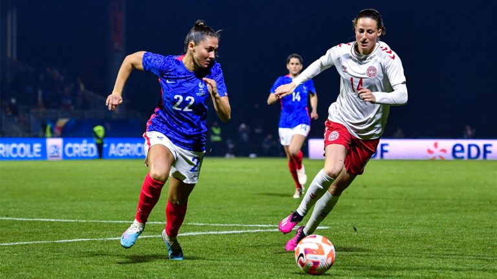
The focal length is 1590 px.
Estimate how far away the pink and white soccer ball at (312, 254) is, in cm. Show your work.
Edge pixels: (294, 254), (335, 254)
Actual size ≈ 28.6 cm
Apparent size = 335 − 294 = 41 px
Depth = focal length × actual size / apparent size = 1590 × 28.6 / 41 = 1109.1 cm
